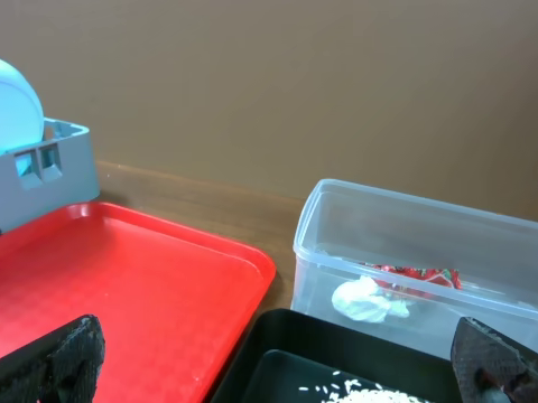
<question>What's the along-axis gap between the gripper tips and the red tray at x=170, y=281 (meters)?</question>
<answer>Approximately 0.247m.</answer>
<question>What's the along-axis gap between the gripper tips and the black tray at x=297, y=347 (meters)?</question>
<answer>Approximately 0.168m.</answer>
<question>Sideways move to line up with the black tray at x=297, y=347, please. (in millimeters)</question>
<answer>16mm right, more or less.</answer>
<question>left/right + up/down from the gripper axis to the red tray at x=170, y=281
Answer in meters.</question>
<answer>It's 0.117m left and 0.171m down.</answer>
